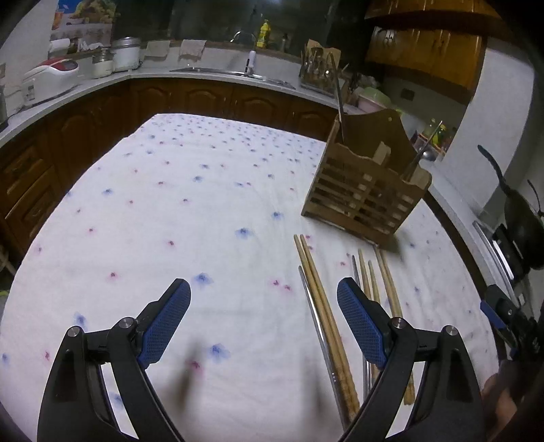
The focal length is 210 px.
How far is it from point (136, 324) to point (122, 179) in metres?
0.27

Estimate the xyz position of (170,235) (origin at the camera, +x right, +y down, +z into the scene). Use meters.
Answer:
(-0.100, 0.013, 0.214)

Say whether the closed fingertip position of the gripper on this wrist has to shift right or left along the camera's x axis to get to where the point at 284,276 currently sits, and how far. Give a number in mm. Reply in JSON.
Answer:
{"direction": "right", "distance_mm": 23}

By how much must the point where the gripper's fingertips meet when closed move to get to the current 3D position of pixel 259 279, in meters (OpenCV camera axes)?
(-0.002, 0.021, 0.073)

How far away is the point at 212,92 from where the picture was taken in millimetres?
1029

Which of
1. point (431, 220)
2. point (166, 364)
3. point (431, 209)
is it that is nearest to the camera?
point (166, 364)

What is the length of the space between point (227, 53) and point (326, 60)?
2.510ft

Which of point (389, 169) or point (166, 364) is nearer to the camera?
point (166, 364)

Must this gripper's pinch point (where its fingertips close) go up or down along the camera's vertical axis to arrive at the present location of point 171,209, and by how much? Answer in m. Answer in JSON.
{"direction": "up", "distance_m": 0.052}

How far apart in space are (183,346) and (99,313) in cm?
8.3

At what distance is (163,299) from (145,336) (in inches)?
0.99

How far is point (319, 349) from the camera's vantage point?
16.1 centimetres

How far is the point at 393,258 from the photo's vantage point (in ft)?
0.89

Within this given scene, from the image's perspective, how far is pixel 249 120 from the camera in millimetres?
1164

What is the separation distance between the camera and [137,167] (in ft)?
0.93

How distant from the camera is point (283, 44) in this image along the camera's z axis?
48.13 inches

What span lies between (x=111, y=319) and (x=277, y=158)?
382 mm

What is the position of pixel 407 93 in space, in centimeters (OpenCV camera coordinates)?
(115.2, -102.8, 111.1)

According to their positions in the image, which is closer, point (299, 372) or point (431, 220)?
point (299, 372)

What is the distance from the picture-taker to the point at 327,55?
3.622 ft

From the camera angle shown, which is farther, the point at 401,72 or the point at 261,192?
the point at 401,72

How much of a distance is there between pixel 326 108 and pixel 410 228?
1036mm

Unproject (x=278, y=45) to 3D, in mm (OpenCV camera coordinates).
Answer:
(131, -1430, 1233)

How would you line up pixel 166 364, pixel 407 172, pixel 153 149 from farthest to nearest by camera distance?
pixel 153 149, pixel 407 172, pixel 166 364

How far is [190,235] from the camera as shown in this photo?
0.725 feet

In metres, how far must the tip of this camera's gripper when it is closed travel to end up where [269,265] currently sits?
0.09

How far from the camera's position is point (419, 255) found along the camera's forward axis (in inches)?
11.44
